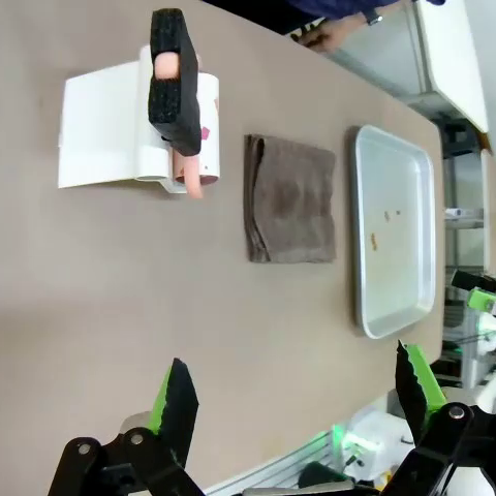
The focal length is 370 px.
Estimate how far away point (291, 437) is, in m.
0.513
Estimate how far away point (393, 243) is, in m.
0.713
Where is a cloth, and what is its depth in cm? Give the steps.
Position in the image: (288, 185)
Edges: (289, 142), (289, 262)
Size in the image = 262 - 142 = 120 px
Actual size ≈ 16.0 cm
Depth = focal length * actual size / size in the image = 370 * 16.0 / 120 = 49.3 cm
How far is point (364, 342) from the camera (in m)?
0.645
